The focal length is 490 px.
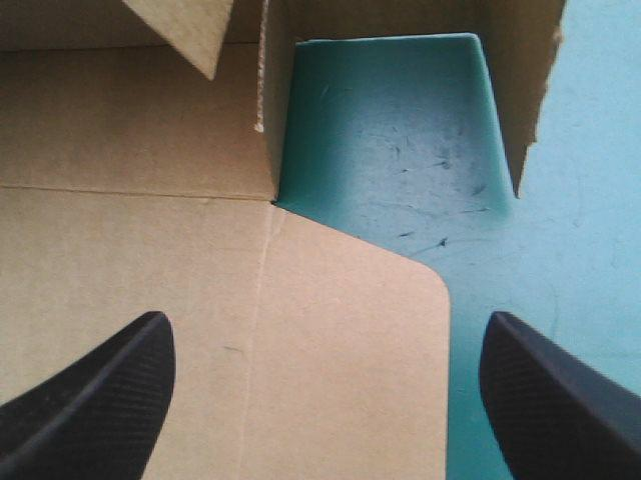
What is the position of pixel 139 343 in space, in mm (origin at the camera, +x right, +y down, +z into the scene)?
(-37, 26, 101)

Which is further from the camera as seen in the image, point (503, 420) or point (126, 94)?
point (126, 94)

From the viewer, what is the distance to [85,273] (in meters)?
0.290

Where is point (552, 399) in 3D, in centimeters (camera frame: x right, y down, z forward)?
(4.1, 3.2, 8.8)

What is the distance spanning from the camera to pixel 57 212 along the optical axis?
305mm

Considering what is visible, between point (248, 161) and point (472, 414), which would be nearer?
point (472, 414)

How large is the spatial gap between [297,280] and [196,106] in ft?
0.410

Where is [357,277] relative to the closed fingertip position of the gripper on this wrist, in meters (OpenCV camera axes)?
(0.018, -0.001, 0.132)

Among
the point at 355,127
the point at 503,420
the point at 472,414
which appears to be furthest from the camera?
the point at 355,127

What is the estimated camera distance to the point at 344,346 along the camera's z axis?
0.247 meters

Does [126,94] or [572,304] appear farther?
[126,94]

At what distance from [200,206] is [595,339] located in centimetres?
21.0

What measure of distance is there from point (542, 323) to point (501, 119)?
101 mm

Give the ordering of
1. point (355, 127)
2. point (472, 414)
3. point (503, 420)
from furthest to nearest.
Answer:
point (355, 127) → point (472, 414) → point (503, 420)

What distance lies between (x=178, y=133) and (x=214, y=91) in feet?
0.110

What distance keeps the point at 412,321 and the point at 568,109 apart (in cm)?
13.2

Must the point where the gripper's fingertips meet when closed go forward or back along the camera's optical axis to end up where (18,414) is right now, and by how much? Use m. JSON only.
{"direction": "back", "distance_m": 0.047}

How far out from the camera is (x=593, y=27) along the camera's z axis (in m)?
0.257

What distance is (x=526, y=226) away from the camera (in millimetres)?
242

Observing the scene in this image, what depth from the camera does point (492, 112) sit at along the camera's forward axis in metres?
0.259

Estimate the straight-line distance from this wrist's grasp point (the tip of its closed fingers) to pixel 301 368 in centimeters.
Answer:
13.5

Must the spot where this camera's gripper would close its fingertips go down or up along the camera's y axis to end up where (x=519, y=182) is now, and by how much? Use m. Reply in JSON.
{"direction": "up", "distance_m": 0.048}

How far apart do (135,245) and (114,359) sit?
20.6 cm

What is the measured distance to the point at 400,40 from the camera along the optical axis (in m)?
0.280

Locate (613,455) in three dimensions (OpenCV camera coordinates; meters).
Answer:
(0.041, 0.034, 0.070)

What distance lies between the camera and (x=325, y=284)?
0.257 metres

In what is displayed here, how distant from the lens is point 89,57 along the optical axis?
1.075ft
